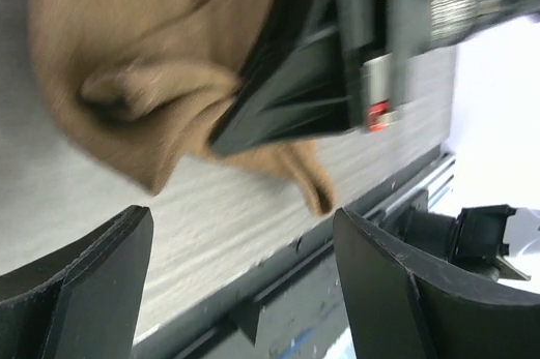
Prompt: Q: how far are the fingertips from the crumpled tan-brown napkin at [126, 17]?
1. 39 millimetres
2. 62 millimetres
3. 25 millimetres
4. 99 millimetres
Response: 4

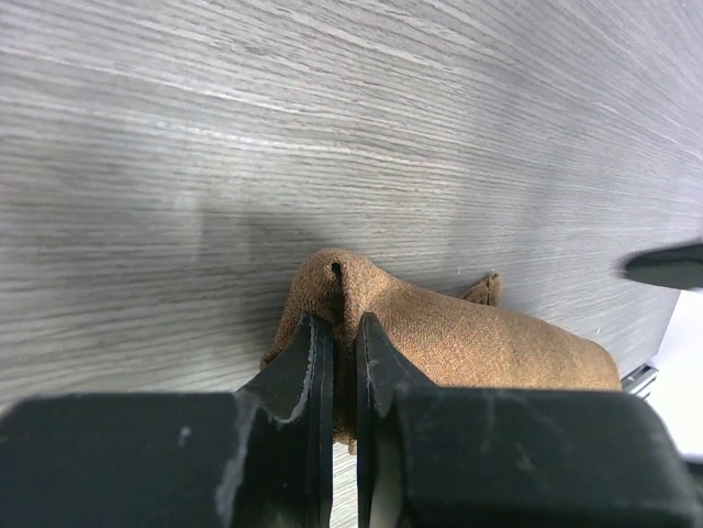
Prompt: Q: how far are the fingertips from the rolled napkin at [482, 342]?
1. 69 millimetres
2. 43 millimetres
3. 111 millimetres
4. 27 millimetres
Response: 1

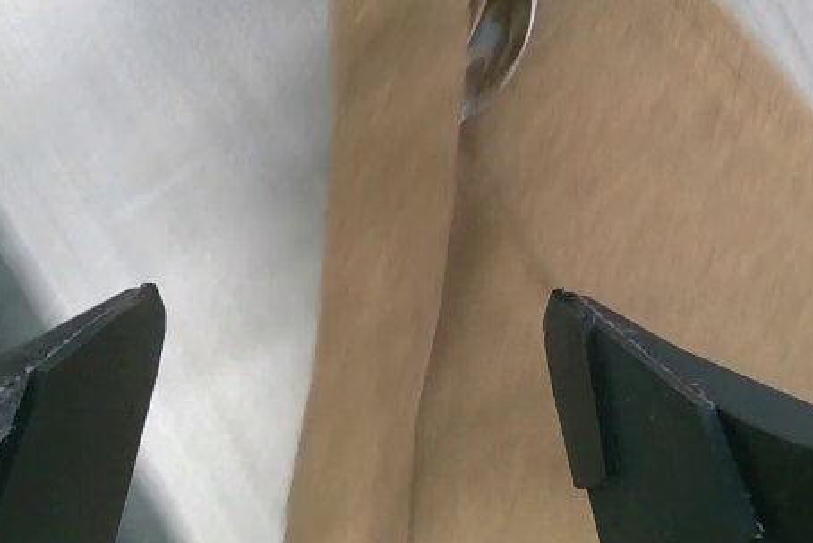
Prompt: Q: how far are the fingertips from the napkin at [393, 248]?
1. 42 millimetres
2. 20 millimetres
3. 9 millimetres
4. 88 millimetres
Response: 4

